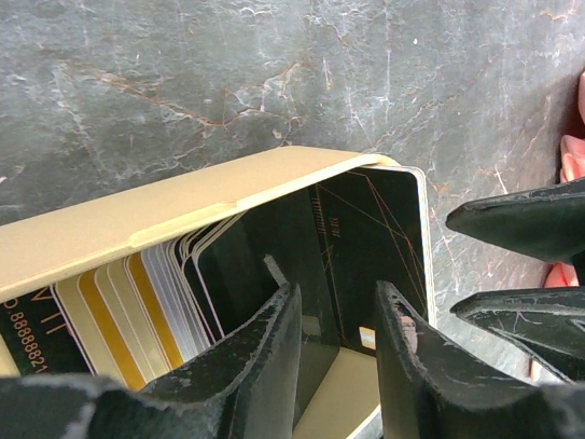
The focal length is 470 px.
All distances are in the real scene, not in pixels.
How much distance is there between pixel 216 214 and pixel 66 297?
0.054 m

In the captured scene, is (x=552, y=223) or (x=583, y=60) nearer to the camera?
(x=552, y=223)

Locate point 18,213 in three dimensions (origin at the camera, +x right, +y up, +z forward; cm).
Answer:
(-6.6, 0.1, 11.9)

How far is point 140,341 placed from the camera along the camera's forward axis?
0.147 meters

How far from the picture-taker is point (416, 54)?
0.222 metres

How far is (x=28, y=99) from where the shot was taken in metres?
0.115

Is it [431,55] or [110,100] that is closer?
[110,100]

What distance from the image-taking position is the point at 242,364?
0.275 ft

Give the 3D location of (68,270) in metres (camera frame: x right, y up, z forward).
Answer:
(-0.038, -0.009, 0.084)

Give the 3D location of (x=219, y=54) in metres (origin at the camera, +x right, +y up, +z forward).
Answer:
(-0.022, 0.051, 0.148)

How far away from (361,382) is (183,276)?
0.277 ft

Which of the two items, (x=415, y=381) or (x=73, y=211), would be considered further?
(x=73, y=211)

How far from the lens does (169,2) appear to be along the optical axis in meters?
0.134

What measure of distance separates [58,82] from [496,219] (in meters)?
0.144

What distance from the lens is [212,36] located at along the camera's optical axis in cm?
14.5

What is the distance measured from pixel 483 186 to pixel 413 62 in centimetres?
12.6

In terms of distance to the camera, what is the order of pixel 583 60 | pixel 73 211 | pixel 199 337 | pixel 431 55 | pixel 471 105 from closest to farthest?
pixel 73 211 → pixel 199 337 → pixel 431 55 → pixel 471 105 → pixel 583 60

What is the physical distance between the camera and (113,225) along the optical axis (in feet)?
0.332

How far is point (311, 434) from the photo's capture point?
6.52 inches

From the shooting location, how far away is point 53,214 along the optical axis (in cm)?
11.5

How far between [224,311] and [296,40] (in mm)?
100

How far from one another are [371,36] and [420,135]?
65 millimetres

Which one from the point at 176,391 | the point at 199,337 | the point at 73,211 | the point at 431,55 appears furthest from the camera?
the point at 431,55
